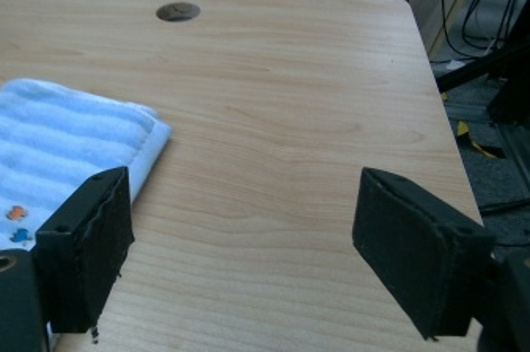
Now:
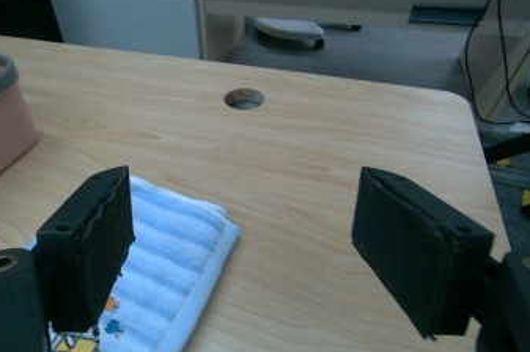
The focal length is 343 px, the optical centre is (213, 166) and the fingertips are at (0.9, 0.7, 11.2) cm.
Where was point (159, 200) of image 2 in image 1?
[77, 104]
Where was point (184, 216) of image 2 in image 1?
[106, 116]
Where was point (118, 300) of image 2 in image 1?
[27, 209]
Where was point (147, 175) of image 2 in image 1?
[63, 82]
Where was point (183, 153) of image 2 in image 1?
[109, 65]
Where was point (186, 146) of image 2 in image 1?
[112, 59]
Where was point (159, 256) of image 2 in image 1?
[78, 161]
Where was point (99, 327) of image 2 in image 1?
[2, 237]
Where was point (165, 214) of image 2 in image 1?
[84, 118]
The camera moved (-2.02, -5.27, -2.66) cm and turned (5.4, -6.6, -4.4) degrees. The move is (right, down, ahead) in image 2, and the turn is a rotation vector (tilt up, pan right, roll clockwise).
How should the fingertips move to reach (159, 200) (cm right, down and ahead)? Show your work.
Match in image 1: (77, 104)
Lens distortion: small
With the camera's turn undone = (77, 104) rotated by (-5.4, 6.6, 4.4) degrees = (126, 130)
Parallax in y = 130 - 200 = -70 px
Pixels from centre = 130 - 166 = -36 px
Depth = (focal length × move down - pixels from centre × move ahead) / parallax = (343 × (-5.27) - (-36) × (-2.66)) / (-70) = (-1807.61 - 95.76) / (-70) = -1903.37 / (-70) = 27.2 cm
Right of the camera = (x - centre x) × depth / focal length = (159 - 213) × 27.2 / 343 = -4.3 cm
Down from the camera = (y - centre y) × depth / focal length = (200 - 166) × 27.2 / 343 = 2.7 cm
Offset = (right, down, depth) - fingertips = (-4.3, 2.7, 27.2) - (0.9, 0.7, 11.2) = (-5.2, 2.0, 16.0) cm
Would closing now pinch that exact spot? no
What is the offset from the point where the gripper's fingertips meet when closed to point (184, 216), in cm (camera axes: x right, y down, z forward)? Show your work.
Match in image 1: (106, 116)
Lens distortion: small
With the camera's turn undone = (106, 116) rotated by (-5.4, 6.6, 4.4) degrees = (152, 143)
Parallax in y = 143 - 216 = -73 px
Pixels from centre = 143 - 166 = -23 px
Depth = (focal length × move down - pixels from centre × move ahead) / parallax = (343 × (-5.27) - (-23) × (-2.66)) / (-73) = (-1807.61 - 61.18) / (-73) = -1868.79 / (-73) = 25.6 cm
Right of the camera = (x - centre x) × depth / focal length = (184 - 213) × 25.6 / 343 = -2.2 cm
Down from the camera = (y - centre y) × depth / focal length = (216 - 166) × 25.6 / 343 = 3.7 cm
Offset = (right, down, depth) - fingertips = (-2.2, 3.7, 25.6) - (0.9, 0.7, 11.2) = (-3.1, 3.0, 14.4) cm
Would closing now pinch that exact spot? no
